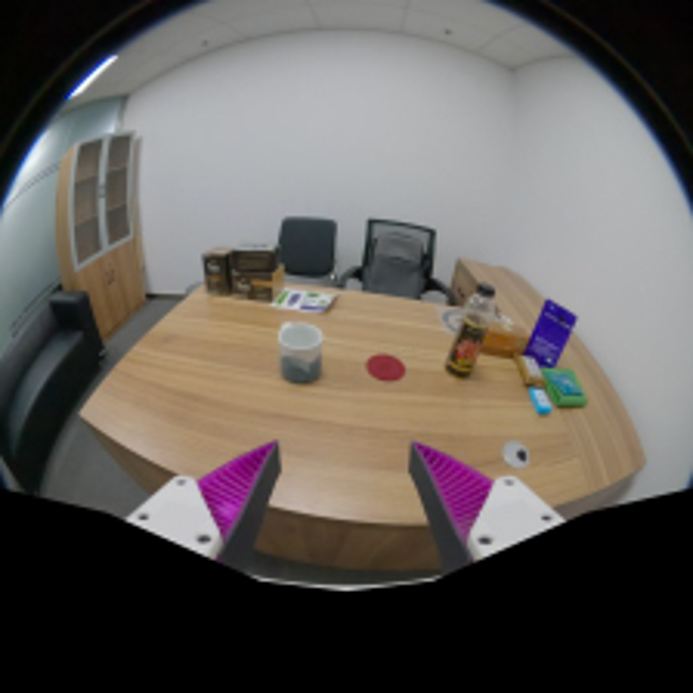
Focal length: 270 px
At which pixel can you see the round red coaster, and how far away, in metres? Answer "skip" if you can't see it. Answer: (x=388, y=366), 0.619 metres
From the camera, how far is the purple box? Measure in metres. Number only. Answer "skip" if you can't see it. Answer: 0.624
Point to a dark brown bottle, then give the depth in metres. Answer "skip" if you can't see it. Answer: (x=465, y=348), 0.558 metres
